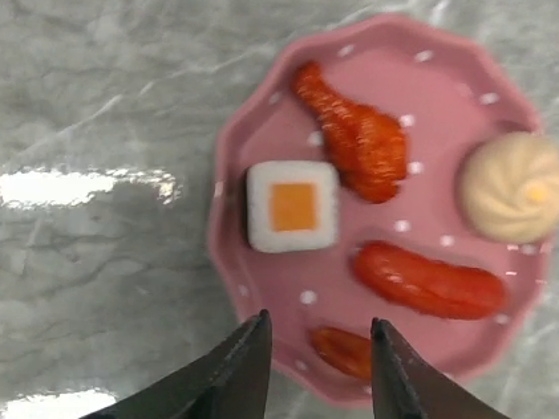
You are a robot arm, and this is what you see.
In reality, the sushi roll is 0.041 metres wide.
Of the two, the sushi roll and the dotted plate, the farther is the dotted plate.
